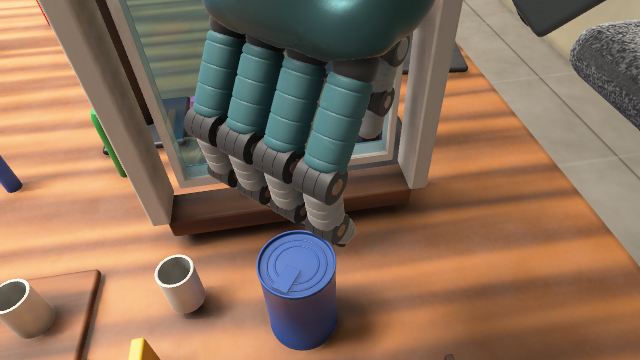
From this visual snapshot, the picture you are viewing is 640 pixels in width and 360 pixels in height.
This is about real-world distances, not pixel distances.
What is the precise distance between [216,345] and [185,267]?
0.082 metres

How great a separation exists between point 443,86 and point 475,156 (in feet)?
0.741

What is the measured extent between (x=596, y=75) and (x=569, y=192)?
0.228 meters

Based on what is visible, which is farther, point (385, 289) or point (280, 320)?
point (385, 289)

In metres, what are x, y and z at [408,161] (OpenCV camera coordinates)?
(0.099, -0.021, 0.475)

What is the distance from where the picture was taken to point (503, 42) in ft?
7.653

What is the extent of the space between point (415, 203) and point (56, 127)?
1.857 feet

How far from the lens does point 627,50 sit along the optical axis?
1.986ft

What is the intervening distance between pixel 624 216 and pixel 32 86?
5.691 ft

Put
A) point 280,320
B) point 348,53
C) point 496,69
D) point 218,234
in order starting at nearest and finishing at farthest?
point 348,53 → point 280,320 → point 218,234 → point 496,69

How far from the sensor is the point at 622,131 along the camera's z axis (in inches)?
69.61

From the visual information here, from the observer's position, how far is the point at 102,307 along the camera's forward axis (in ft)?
1.459

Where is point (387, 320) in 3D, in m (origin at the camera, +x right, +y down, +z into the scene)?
(0.067, 0.140, 0.422)

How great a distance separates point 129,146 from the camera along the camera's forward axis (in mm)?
383

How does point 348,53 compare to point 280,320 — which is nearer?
point 348,53

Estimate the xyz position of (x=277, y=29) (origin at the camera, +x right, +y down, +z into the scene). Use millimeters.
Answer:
(-16, -57, 160)

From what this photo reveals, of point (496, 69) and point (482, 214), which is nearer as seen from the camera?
point (482, 214)

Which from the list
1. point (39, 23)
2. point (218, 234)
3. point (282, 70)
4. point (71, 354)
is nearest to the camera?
point (282, 70)

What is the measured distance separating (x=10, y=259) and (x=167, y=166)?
0.690 ft

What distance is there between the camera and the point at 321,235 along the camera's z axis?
0.204 m

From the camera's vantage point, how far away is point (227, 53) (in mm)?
194

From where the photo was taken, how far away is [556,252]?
18.53 inches

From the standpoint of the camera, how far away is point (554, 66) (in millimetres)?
2141
